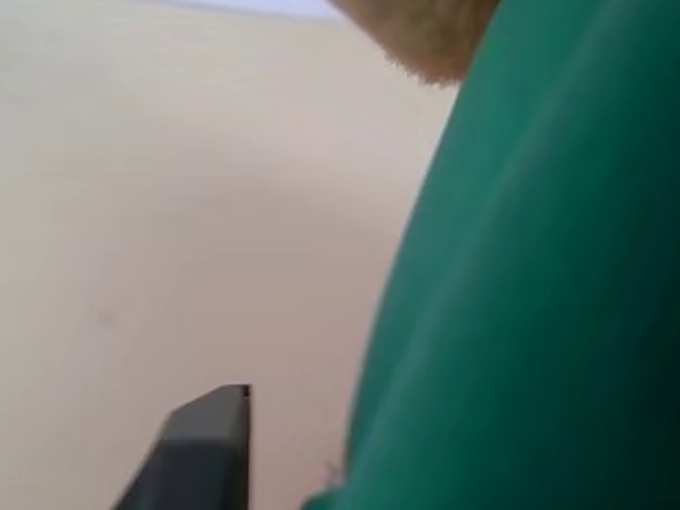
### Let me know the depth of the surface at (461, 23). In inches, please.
3.7

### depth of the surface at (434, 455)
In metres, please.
0.055

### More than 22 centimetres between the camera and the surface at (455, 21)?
No.

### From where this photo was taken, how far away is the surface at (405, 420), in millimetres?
58

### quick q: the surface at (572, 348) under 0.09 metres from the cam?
Yes.

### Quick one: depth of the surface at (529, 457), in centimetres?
5.2

